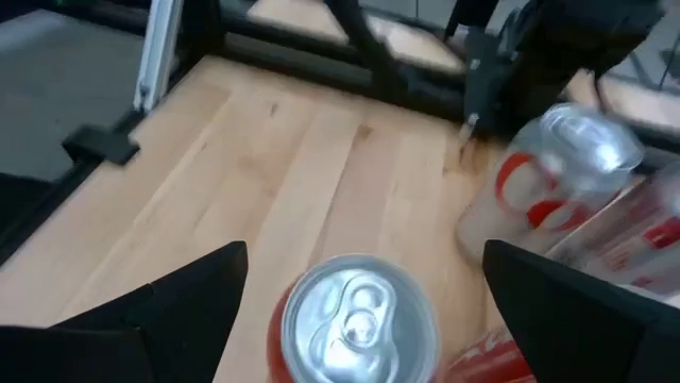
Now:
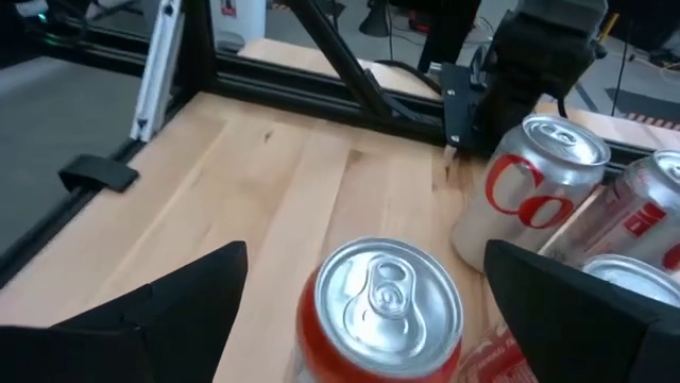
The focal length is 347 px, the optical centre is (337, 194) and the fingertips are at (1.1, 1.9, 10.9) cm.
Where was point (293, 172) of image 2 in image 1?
[296, 151]
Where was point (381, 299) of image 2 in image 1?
[352, 328]
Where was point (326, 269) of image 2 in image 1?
[300, 290]
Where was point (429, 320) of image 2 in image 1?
[403, 349]
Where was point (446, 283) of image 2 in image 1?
[426, 312]
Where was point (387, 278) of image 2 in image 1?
[363, 302]
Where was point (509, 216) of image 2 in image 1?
[518, 216]
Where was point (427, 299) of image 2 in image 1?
[404, 326]
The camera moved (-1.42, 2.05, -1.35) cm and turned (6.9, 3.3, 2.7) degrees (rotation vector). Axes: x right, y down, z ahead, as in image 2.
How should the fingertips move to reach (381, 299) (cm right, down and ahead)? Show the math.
Match in image 1: (352, 328)
Lens distortion: small
Corrected for the turn = (352, 328) rotated by (-6.9, -3.3, -2.7) degrees = (340, 378)
Parallax in y = 378 - 299 = 79 px
Pixels from centre = 378 - 194 = 184 px
Depth = (focal length * move down - pixels from centre * move ahead) / parallax = (347 * 2.05 - 184 * (-1.35)) / 79 = (711.35 - (-248.4)) / 79 = 959.75 / 79 = 12.1 cm
Right of the camera = (x - centre x) * depth / focal length = (381 - 337) * 12.1 / 347 = 1.5 cm
Down from the camera = (y - centre y) * depth / focal length = (299 - 194) * 12.1 / 347 = 3.7 cm
From the fingertips = (right, down, depth) - fingertips = (1.5, 3.7, 12.1) - (1.1, 1.9, 10.9) = (0.4, 1.8, 1.2) cm
Between the fingers? no
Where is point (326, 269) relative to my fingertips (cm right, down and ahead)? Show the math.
Match in image 1: (300, 290)
Lens distortion: small
Corrected for the turn = (300, 290) rotated by (-6.9, -3.3, -2.7) degrees = (283, 340)
Parallax in y = 340 - 269 = 71 px
Pixels from centre = 340 - 194 = 146 px
Depth = (focal length * move down - pixels from centre * move ahead) / parallax = (347 * 2.05 - 146 * (-1.35)) / 71 = (711.35 - (-197.1)) / 71 = 908.45 / 71 = 12.8 cm
Right of the camera = (x - centre x) * depth / focal length = (326 - 337) * 12.8 / 347 = -0.4 cm
Down from the camera = (y - centre y) * depth / focal length = (269 - 194) * 12.8 / 347 = 2.8 cm
From the fingertips = (right, down, depth) - fingertips = (-0.4, 2.8, 12.8) - (1.1, 1.9, 10.9) = (-1.5, 0.9, 1.9) cm
Between the fingers? maybe
